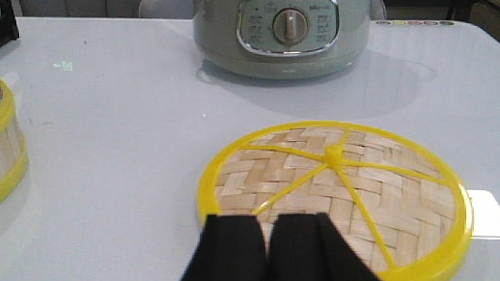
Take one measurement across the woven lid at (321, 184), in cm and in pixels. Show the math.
Actual size ~ 21.4 cm
Edge pixels: (227, 146), (468, 244)
Size in pixels = sqrt((468 - 227)**2 + (244 - 146)**2) = 260 px
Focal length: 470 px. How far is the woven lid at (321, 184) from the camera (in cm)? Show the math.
Distance = focal length * actual size / size in pixels = 470 * 21.4 / 260 = 38.7 cm
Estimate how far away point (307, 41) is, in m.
0.56
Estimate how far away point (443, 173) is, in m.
0.41
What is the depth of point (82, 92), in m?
0.59
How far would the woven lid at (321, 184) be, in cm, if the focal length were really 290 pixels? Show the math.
Distance = focal length * actual size / size in pixels = 290 * 21.4 / 260 = 23.9 cm
